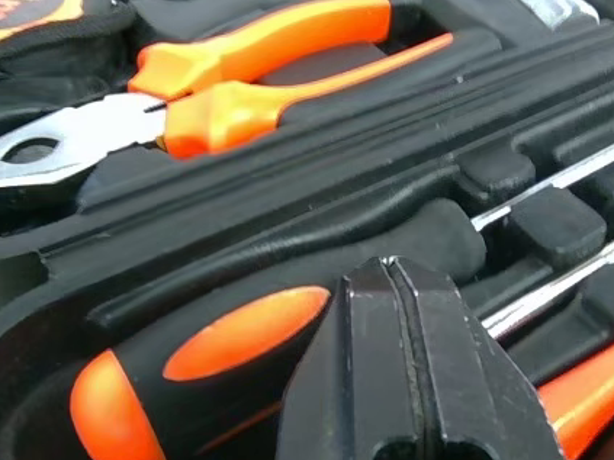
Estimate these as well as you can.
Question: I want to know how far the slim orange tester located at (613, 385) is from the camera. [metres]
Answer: The slim orange tester located at (613, 385) sits about 0.094 m away.

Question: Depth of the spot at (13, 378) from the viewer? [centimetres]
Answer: The depth is 9.5 cm.

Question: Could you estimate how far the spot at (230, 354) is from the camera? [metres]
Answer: Looks like 0.094 m.

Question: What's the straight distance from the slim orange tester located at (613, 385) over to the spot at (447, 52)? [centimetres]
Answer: approx 10.1 cm

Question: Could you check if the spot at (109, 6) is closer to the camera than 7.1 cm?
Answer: No

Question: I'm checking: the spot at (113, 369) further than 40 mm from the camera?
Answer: Yes

